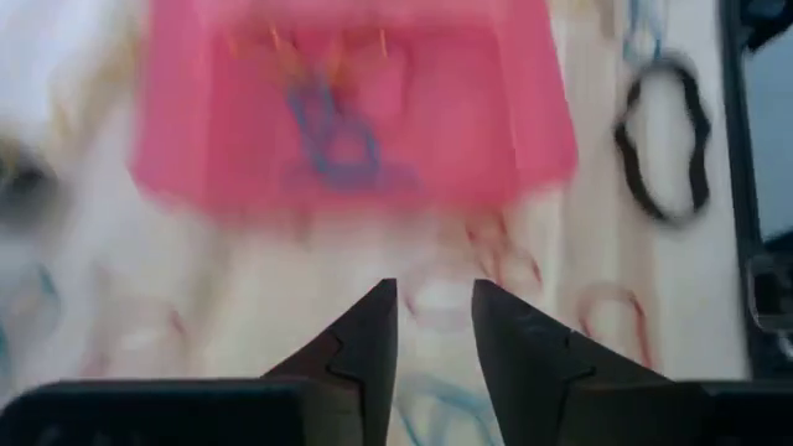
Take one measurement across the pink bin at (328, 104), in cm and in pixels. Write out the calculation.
True size ≈ 25.3 cm
Edge pixels: (140, 109), (566, 109)
Size in pixels = 566 − 140 = 426 px
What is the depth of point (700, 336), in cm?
28.5
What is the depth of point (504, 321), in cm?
8.0
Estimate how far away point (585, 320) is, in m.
0.28
